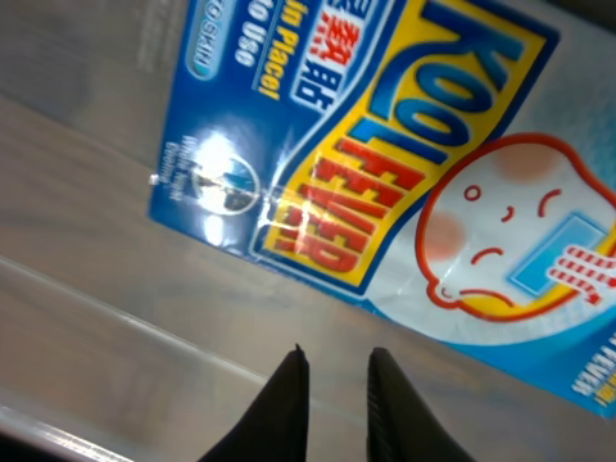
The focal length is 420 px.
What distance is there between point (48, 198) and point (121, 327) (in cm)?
7.4

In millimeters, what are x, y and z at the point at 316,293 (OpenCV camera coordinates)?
(4, 28, 185)

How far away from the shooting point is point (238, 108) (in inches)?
4.28

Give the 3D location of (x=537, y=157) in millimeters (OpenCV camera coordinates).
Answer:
(56, -18, 98)

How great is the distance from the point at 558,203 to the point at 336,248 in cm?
6.1

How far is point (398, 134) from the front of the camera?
0.337 ft

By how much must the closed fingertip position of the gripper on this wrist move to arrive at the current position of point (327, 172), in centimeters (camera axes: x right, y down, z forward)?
(-0.1, -5.0, 1.7)

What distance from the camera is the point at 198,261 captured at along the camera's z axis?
19.1 cm

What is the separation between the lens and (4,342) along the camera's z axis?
249 mm

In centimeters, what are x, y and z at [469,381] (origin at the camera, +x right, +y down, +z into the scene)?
(7.5, 7.1, 19.0)

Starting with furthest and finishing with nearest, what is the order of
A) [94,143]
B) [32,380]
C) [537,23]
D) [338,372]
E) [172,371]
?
1. [32,380]
2. [172,371]
3. [338,372]
4. [94,143]
5. [537,23]

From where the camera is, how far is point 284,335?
20.1cm

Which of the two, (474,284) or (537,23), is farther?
(474,284)

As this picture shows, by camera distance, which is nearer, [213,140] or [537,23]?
[537,23]

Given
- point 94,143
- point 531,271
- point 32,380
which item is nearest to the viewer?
point 531,271

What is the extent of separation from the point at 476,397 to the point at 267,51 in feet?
0.585

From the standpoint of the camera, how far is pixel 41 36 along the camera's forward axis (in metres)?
0.159

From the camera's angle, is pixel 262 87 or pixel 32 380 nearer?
pixel 262 87

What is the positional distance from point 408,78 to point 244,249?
69mm

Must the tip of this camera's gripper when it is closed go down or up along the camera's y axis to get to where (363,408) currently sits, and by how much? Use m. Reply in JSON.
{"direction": "down", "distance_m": 0.057}

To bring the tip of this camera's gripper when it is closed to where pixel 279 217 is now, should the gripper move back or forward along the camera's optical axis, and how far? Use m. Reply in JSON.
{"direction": "forward", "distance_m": 0.028}

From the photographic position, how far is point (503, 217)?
0.351ft

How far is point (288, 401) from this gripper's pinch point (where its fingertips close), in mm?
28

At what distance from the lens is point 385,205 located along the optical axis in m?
0.113

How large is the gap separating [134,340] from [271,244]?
13.8cm

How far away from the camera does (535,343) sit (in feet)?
0.404

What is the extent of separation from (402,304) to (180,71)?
9.1cm
